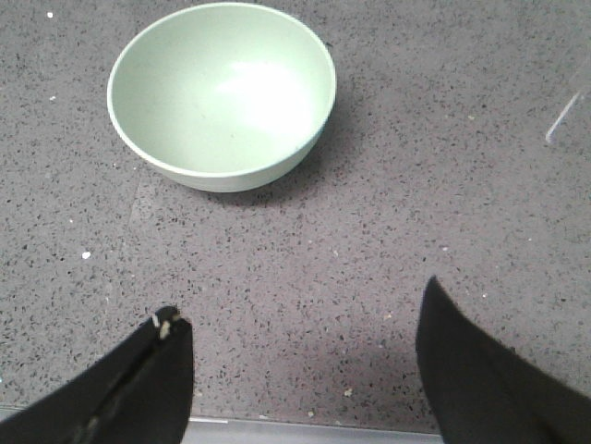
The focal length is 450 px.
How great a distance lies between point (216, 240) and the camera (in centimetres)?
27.7

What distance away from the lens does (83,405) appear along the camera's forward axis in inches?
2.86

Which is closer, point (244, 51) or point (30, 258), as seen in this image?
point (30, 258)

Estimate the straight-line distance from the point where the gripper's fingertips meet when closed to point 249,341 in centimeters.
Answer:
14.1

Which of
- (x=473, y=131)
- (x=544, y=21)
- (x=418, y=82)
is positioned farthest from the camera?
(x=544, y=21)

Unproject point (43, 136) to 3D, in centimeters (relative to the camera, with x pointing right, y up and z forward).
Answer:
(-17.6, 5.2, 31.5)

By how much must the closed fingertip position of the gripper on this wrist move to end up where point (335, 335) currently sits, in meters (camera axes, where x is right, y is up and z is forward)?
(0.020, -0.036, 0.133)

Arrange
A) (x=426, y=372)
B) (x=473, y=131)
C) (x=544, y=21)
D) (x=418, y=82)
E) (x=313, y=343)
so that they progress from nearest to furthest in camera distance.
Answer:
(x=426, y=372) → (x=313, y=343) → (x=473, y=131) → (x=418, y=82) → (x=544, y=21)

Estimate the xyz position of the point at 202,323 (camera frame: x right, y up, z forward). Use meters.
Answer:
(-0.054, -0.062, 0.255)

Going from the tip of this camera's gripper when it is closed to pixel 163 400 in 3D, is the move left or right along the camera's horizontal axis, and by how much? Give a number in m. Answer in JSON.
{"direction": "left", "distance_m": 0.030}

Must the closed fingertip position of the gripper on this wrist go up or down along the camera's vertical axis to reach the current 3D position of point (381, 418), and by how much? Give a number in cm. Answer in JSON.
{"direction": "down", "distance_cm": 7.3}

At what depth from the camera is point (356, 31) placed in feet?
1.176

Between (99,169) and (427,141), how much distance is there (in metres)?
0.221

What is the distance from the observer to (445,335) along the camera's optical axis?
0.096 meters

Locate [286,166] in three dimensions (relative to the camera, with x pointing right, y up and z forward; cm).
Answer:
(-0.7, 2.6, 25.1)

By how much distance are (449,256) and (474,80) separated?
14.3 centimetres

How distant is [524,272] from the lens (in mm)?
265

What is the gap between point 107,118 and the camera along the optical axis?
32.3cm

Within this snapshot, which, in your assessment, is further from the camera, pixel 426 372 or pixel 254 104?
pixel 254 104

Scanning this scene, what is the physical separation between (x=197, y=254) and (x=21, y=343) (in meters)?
0.105

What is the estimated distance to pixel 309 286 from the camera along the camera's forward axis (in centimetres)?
26.3

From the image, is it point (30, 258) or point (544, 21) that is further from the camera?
point (544, 21)

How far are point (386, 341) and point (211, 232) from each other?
12.2cm

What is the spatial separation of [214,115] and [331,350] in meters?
0.180

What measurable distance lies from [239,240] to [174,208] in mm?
49

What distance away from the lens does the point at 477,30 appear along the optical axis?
356 mm

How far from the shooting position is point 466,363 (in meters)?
0.087
